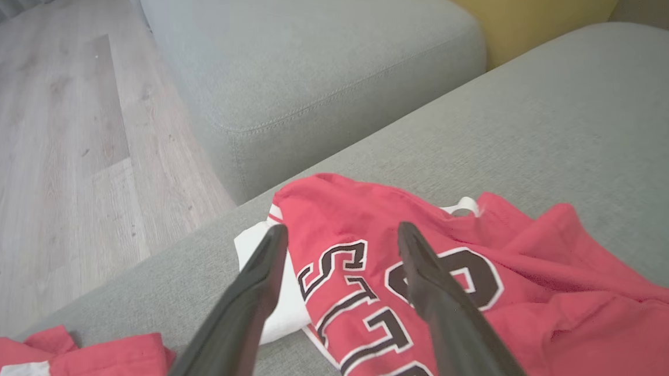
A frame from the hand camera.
[request] From the camera, how far is pixel (218, 25) (centimeters)? Number only.
[reply] 59.9
[request] Can you tell how far pixel (228, 362) is from the camera (centimeters)? Number only.
[reply] 5.8
[request] Depth estimate for pixel (546, 221), please. [centimeters] Number only.
[reply] 19.3
[request] Which is closest to the camera between pixel (653, 72) and pixel (543, 326)?
[reply] pixel (543, 326)
[request] Which of these two is further from the camera: pixel (421, 352), pixel (606, 163)?
[reply] pixel (606, 163)
[request] How far is it from pixel (421, 352) over to pixel (606, 163) (centimeters)? Number only.
[reply] 25.8
